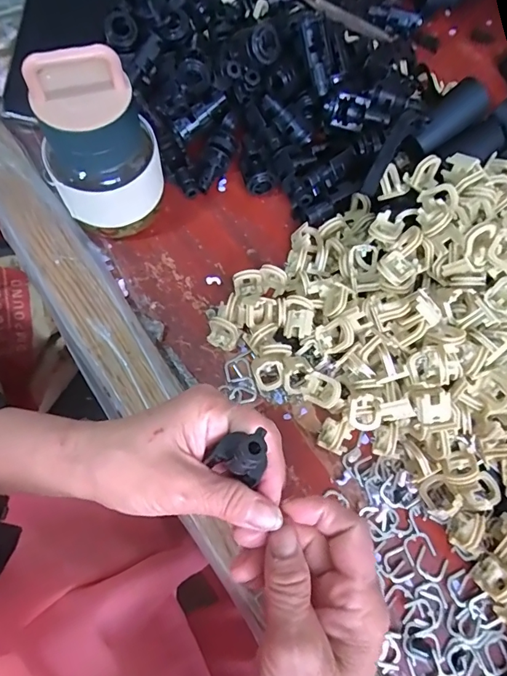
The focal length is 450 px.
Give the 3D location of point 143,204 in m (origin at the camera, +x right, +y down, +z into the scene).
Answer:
(-0.081, -0.098, 0.329)

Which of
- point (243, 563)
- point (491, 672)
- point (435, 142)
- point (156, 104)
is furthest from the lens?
point (156, 104)

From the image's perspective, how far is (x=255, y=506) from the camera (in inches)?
8.35

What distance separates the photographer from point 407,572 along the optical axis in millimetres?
287

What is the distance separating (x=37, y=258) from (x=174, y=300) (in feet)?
0.35

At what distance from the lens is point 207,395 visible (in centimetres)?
22.3

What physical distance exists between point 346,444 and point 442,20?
442 mm

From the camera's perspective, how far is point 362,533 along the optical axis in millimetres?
211

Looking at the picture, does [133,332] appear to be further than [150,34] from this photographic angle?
No

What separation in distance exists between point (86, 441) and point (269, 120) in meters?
0.30

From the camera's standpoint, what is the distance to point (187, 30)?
376 mm

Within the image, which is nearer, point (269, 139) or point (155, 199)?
point (155, 199)

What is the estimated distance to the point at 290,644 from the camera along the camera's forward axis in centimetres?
18.4

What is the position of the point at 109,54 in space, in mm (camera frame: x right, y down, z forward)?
(-83, -162, 256)

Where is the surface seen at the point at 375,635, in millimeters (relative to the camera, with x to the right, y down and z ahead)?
(53, 128, 192)

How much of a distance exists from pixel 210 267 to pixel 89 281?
0.301ft

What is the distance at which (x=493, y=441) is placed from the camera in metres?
0.29

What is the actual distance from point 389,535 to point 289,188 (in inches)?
10.65

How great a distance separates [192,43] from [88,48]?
0.14 meters

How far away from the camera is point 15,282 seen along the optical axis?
31.23 inches

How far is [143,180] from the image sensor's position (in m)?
0.31

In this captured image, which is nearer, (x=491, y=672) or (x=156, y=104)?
(x=491, y=672)

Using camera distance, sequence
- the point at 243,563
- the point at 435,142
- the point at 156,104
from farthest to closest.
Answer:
1. the point at 156,104
2. the point at 435,142
3. the point at 243,563
